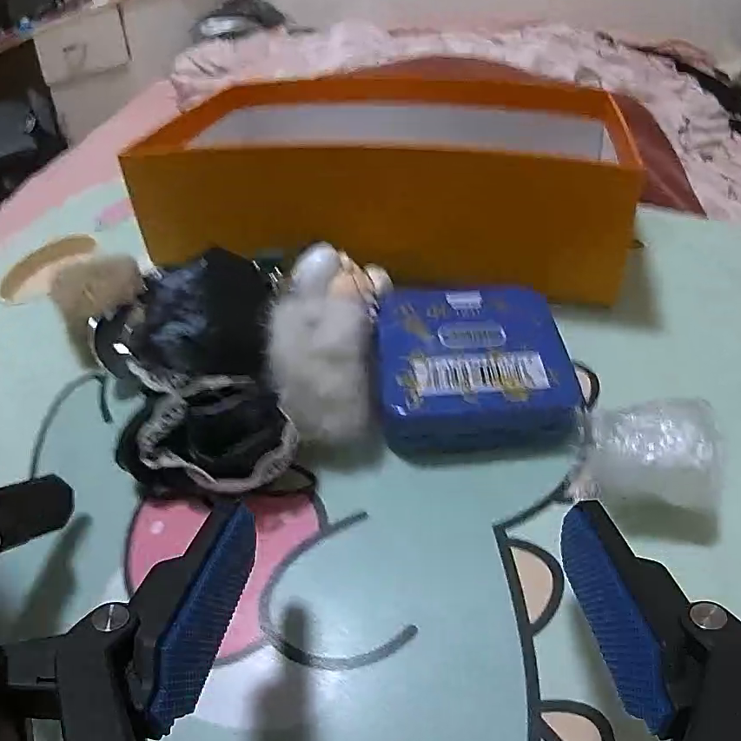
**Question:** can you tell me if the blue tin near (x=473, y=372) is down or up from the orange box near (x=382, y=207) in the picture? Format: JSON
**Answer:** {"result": "down"}

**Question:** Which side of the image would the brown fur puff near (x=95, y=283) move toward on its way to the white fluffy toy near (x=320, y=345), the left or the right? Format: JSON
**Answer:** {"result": "right"}

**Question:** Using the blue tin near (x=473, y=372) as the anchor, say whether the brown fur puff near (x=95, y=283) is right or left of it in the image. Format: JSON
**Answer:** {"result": "left"}

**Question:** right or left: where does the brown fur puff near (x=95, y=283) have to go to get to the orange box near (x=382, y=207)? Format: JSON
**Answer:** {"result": "right"}

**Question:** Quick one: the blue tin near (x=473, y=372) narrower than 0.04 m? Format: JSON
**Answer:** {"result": false}

